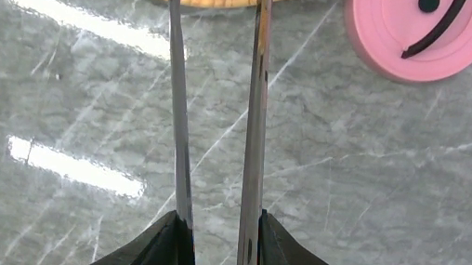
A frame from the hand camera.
With respect to the fingers, the pink lid near (425,14) is located on the right.
Projected onto the approach axis, the distance from the fingertips to the pink lid near (425,14) comes to 20.4 centimetres.
